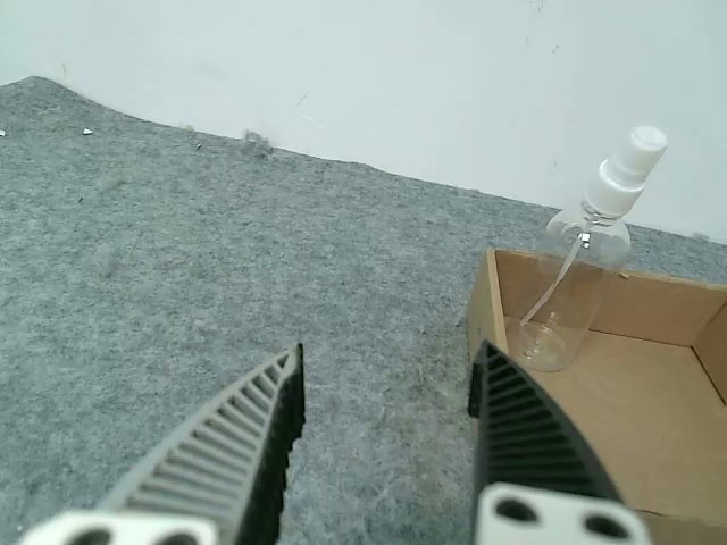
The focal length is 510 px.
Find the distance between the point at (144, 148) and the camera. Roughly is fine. Roughly 22 in from the viewpoint.
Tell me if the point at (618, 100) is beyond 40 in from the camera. no
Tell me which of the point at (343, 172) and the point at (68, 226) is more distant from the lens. The point at (343, 172), by depth.
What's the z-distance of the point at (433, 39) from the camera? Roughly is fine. 20 in, roughly.
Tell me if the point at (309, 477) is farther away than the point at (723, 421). no
